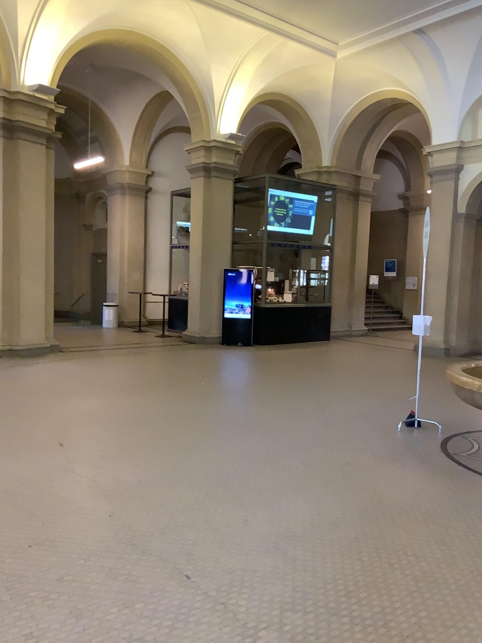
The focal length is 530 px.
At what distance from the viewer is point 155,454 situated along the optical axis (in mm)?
4738

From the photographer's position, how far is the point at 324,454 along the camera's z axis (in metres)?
4.92

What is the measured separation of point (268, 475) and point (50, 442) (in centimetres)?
205

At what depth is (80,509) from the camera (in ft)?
11.8

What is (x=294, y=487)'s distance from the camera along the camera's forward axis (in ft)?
13.6

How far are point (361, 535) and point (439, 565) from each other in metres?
0.50

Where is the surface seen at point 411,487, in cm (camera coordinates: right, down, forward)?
(136, 137, 423)

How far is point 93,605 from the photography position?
260 cm

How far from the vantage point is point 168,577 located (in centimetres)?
285

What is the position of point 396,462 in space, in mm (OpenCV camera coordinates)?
(1399, 1318, 4777)

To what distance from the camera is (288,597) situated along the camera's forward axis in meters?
2.71

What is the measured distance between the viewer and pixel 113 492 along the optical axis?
3.91 metres

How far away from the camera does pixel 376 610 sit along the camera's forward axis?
264cm

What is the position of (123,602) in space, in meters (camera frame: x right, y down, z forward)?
(-0.57, 1.41, 2.62)
